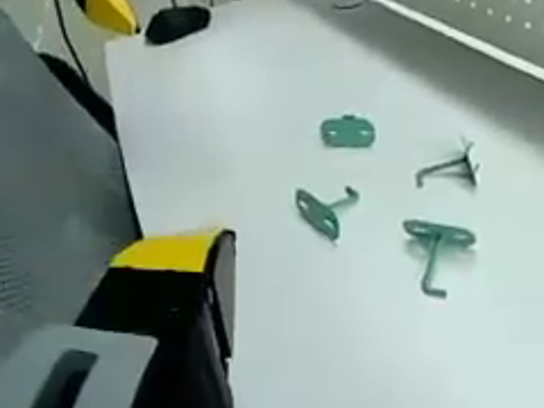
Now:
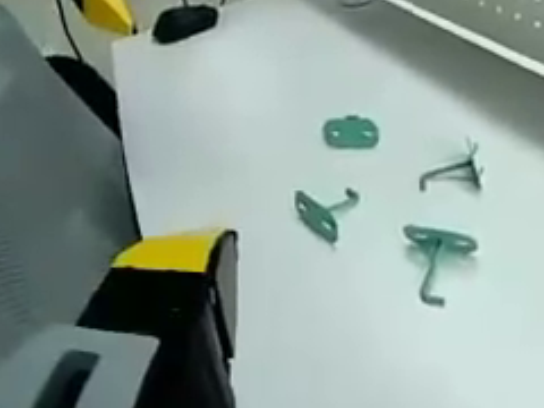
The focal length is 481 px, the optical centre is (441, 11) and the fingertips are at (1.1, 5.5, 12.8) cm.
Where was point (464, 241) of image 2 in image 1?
[463, 235]
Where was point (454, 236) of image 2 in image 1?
[453, 230]
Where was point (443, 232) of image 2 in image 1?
[441, 226]
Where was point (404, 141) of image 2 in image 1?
[400, 140]
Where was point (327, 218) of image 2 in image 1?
[328, 216]
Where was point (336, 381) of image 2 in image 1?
[341, 374]
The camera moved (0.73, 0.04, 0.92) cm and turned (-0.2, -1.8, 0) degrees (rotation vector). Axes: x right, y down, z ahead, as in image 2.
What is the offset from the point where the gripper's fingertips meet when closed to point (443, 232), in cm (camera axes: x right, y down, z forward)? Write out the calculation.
Match in image 1: (441, 226)
Lens distortion: large, but it has little effect on this depth
Without the rotation = (441, 226) rotated by (0.2, 1.8, 0) degrees = (456, 224)
Disparity in x = 456 - 443 = 13 px
Pixels from centre = 456 - 441 = 15 px
Depth = (focal length * move right - pixels from centre * move ahead) / disparity = (481 * 0.73 - 15 * 0.92) / 13 = (351.13 - 13.8) / 13 = 337.33 / 13 = 25.9 cm
Right of the camera ≈ 0.1 cm
Down from the camera ≈ 12.9 cm
Offset = (right, down, depth) - fingertips = (0.1, 12.9, 25.9) - (1.1, 5.5, 12.8) = (-1.0, 7.4, 13.1) cm
Is that point where the fingertips would close? no
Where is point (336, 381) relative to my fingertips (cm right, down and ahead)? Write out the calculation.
Match in image 1: (341, 374)
Lens distortion: too large to triangulate
Depth ≈ 17.9 cm
Right of the camera ≈ -5.2 cm
Down from the camera ≈ 18.1 cm
Offset = (right, down, depth) - fingertips = (-5.2, 18.1, 17.9) - (1.1, 5.5, 12.8) = (-6.3, 12.6, 5.1) cm
Is that point where the fingertips would close? no
